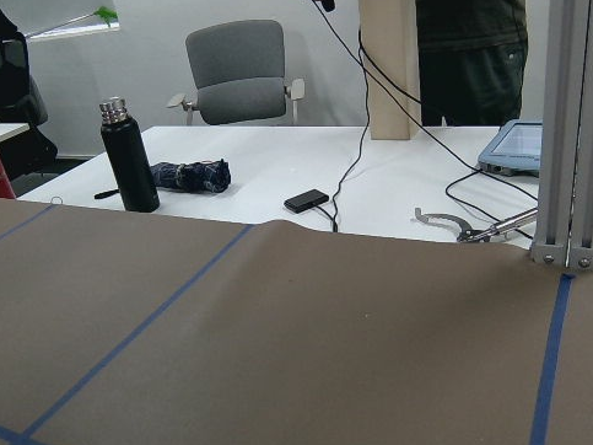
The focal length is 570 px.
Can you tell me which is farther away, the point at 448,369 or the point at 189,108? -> the point at 189,108
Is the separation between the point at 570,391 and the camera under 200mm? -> no
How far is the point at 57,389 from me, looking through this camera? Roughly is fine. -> 539mm
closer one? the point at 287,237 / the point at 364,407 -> the point at 364,407
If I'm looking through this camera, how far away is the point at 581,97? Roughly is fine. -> 506mm
